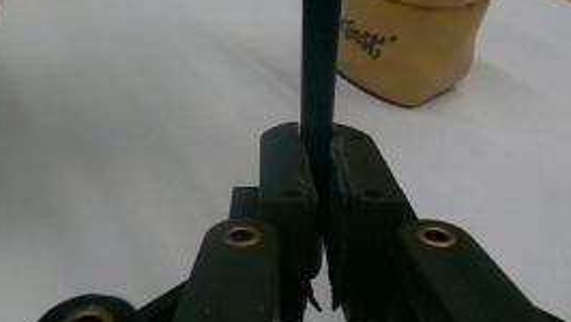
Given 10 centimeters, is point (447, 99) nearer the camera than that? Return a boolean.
False
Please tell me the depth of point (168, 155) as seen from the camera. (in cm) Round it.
22 centimeters.
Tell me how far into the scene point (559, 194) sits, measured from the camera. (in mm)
213 millimeters.
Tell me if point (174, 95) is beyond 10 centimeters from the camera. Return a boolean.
True
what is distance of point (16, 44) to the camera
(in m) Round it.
0.29 meters.
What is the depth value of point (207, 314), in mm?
55 millimeters.
